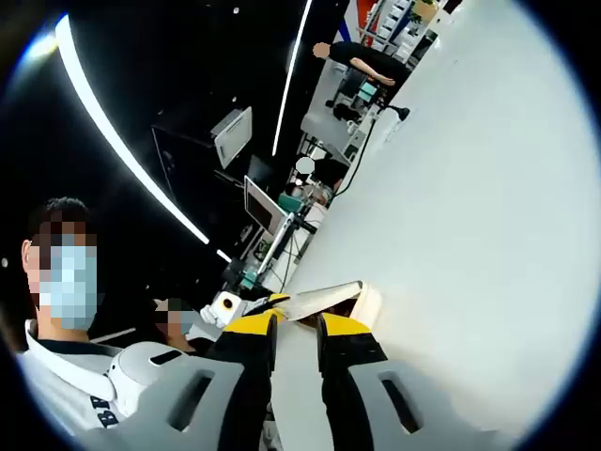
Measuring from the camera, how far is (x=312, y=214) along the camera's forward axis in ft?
7.24

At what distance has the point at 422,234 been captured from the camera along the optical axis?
13.9 centimetres

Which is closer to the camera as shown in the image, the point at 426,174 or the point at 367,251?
the point at 426,174

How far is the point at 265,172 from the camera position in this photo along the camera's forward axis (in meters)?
2.10

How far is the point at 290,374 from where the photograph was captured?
0.19m

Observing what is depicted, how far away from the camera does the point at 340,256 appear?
0.31 meters

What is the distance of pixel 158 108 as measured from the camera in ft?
6.02

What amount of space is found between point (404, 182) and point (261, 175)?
2020mm

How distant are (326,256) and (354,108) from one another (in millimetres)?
4312

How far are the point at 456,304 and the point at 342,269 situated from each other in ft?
0.67

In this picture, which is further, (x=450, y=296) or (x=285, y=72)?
(x=285, y=72)

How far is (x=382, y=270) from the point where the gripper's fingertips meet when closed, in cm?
8.2

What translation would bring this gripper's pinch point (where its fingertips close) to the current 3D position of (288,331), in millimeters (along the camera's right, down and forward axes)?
(-27, 135, 194)

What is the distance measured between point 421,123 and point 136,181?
10.166 ft

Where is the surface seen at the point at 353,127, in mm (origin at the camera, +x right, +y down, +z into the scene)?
(1175, -2046, 3675)

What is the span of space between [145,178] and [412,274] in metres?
2.64

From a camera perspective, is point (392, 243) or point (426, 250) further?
point (392, 243)

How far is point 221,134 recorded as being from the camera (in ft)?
9.19

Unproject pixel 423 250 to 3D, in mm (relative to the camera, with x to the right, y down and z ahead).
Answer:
(95, 19, 126)

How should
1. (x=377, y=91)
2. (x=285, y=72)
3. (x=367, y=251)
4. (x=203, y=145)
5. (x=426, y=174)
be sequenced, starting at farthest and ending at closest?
(x=285, y=72), (x=377, y=91), (x=203, y=145), (x=367, y=251), (x=426, y=174)

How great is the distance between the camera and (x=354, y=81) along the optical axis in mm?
3100

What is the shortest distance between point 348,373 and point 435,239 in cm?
11.4

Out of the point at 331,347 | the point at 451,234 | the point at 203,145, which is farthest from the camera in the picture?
the point at 203,145

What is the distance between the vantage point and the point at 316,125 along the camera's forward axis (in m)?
5.23

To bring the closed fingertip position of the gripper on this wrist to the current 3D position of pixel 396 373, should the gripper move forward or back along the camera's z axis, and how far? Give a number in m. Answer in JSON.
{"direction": "back", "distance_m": 0.080}

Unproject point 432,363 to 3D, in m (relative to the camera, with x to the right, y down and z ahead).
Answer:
(0.066, 0.067, 0.062)

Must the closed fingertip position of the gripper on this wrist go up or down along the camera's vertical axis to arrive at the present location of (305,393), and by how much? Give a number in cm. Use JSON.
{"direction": "down", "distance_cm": 10.4}
